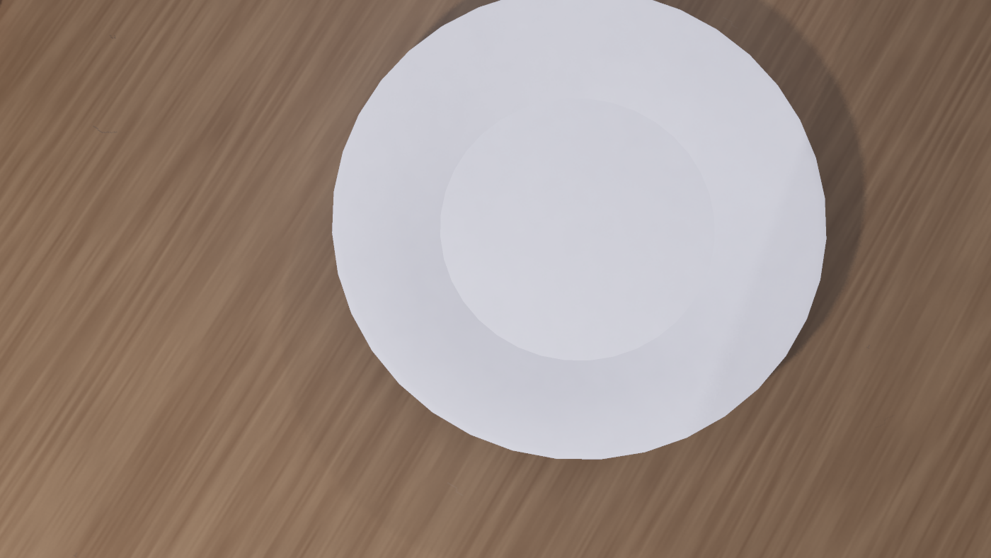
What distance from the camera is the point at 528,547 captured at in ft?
2.162

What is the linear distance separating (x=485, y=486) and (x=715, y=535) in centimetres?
8.6

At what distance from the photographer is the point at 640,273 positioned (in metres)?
0.683

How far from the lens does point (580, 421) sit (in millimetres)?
657

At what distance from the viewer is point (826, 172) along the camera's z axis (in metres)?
0.698

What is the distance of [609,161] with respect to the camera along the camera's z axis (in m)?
0.695

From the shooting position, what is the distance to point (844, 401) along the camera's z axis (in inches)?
26.50

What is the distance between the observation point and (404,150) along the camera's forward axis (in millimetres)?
688

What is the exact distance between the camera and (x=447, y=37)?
2.278 feet

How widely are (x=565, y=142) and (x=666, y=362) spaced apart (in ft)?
0.314

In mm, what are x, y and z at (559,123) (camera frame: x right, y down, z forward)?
(25, -60, 699)

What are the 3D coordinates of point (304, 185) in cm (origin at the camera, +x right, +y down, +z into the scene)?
(-7.4, -3.6, 69.7)

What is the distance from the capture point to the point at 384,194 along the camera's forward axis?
2.239 feet

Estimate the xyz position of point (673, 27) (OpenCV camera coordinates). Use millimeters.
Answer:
(69, -97, 696)

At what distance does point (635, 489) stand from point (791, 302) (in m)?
0.090

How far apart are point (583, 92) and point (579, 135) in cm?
1.8

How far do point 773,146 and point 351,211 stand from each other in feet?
0.532

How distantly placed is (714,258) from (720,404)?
61mm
